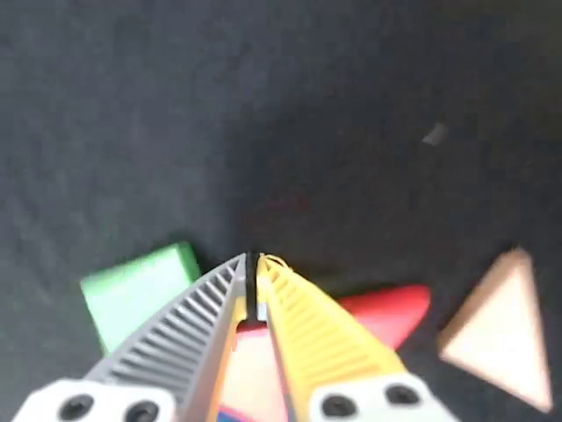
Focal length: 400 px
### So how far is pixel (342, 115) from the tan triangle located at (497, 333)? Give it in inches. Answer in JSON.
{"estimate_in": 3}

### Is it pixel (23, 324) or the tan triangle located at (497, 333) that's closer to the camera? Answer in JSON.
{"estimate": "tan triangle located at (497, 333)"}

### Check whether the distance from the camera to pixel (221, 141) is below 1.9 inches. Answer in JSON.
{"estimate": false}

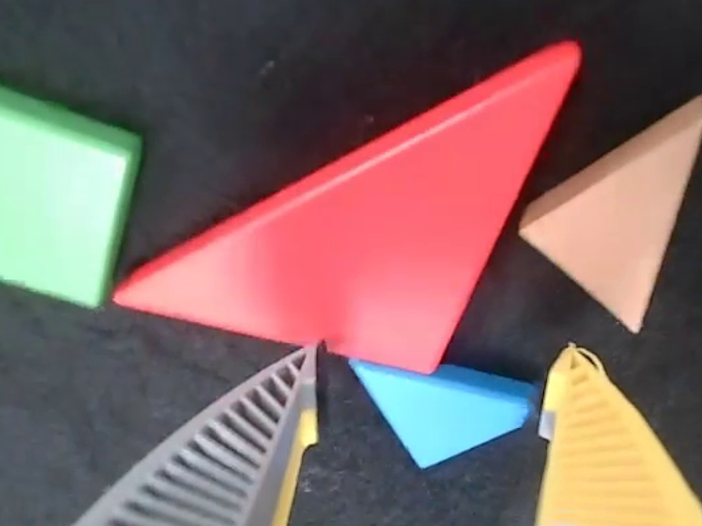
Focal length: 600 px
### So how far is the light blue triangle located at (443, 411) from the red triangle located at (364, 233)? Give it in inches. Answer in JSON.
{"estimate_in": 2}

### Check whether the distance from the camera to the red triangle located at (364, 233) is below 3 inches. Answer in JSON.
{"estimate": false}

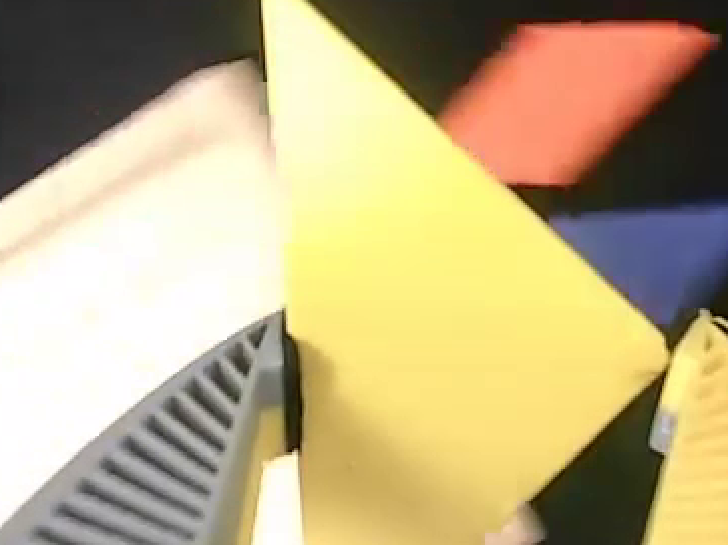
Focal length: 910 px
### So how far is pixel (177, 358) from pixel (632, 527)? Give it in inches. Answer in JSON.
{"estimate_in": 4}

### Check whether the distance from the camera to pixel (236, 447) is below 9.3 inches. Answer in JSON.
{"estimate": true}

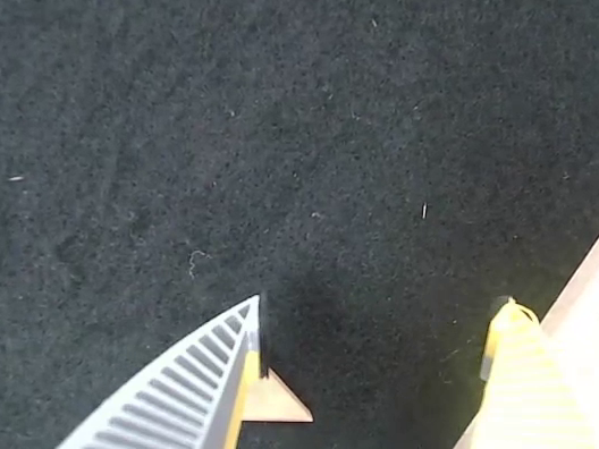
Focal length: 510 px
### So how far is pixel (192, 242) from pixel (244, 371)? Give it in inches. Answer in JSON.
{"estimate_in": 2}

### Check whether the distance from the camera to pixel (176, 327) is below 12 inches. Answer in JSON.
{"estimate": true}

